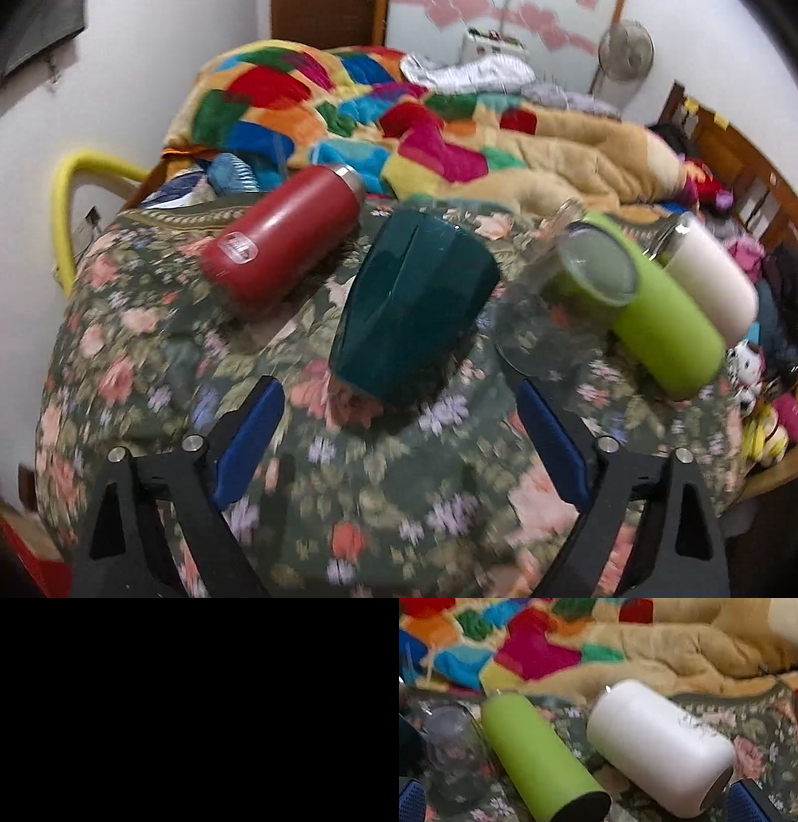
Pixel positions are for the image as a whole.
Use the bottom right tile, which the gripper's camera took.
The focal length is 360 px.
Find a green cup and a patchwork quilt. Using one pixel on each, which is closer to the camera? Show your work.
Green cup: pixel (543, 757), depth ≈ 31.0 cm
Patchwork quilt: pixel (584, 630), depth ≈ 77.5 cm
Compare the depths: 31.0 < 77.5
Closer: green cup
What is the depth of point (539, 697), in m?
0.579
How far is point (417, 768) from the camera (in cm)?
37.8
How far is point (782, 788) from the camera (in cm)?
37.9
